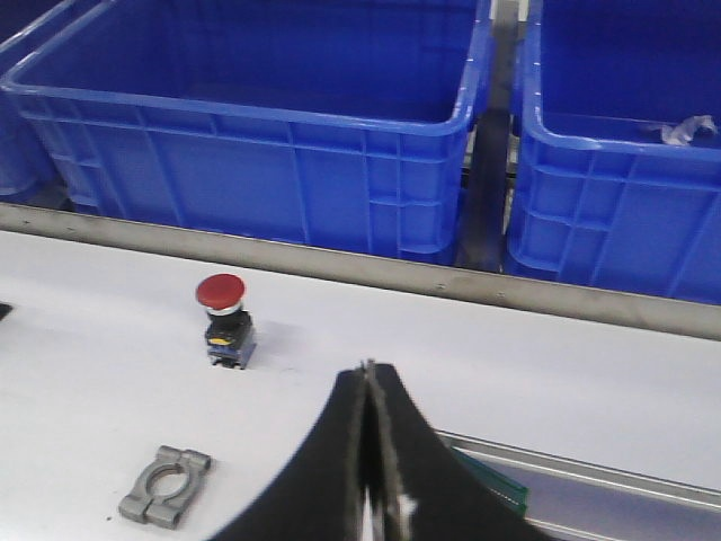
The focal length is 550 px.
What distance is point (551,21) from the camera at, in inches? About 25.6 in
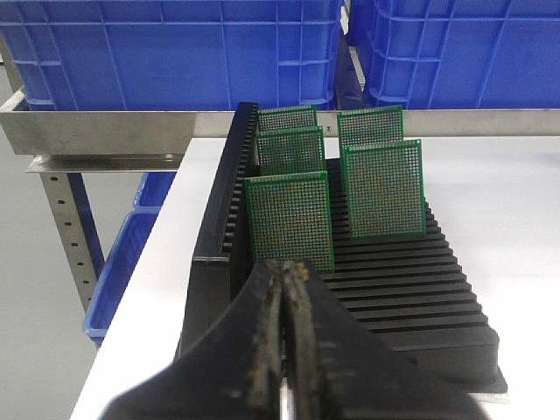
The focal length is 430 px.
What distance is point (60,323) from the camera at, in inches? About 49.6 in
